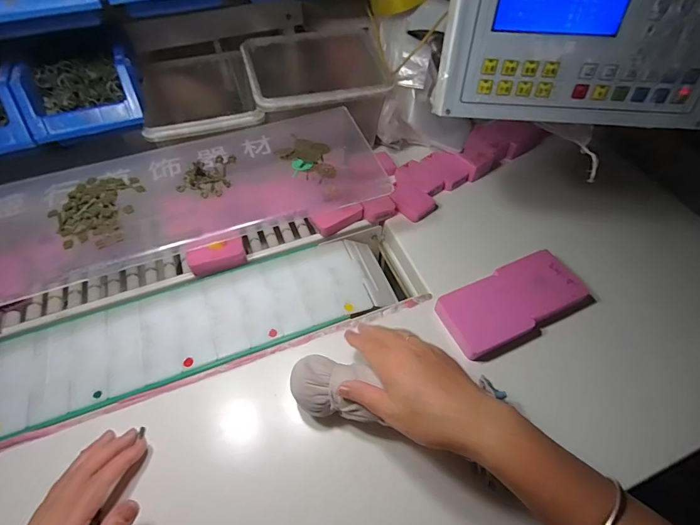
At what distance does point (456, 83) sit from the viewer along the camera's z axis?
35.4 cm

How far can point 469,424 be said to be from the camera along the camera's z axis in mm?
285

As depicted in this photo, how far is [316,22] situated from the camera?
0.62m

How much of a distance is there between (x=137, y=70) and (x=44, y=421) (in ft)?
1.58

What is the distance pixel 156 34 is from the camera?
551 millimetres

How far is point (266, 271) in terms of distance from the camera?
1.615 feet

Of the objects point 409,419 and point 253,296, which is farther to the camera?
point 253,296

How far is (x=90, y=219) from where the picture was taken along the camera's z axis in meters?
0.41

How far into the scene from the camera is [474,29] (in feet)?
1.07

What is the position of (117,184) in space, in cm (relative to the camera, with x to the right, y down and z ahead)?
(-27.2, -9.0, 44.2)

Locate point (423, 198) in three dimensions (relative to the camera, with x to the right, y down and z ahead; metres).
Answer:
(0.110, -0.096, 0.564)

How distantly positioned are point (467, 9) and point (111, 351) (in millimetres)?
497

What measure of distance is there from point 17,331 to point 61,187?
0.18 m

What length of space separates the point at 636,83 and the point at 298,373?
0.41 meters

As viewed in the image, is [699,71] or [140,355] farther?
[140,355]

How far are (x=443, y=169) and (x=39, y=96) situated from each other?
540 millimetres

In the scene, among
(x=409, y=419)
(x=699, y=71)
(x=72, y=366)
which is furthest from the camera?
(x=72, y=366)

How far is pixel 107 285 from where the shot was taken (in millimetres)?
492

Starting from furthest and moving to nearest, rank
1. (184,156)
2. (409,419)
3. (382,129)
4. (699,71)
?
(382,129)
(184,156)
(699,71)
(409,419)

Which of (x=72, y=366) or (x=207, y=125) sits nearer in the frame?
(x=72, y=366)

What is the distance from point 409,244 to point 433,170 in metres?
0.13

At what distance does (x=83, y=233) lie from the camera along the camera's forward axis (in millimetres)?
404

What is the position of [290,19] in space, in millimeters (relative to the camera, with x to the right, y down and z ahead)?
(-95, -389, 608)
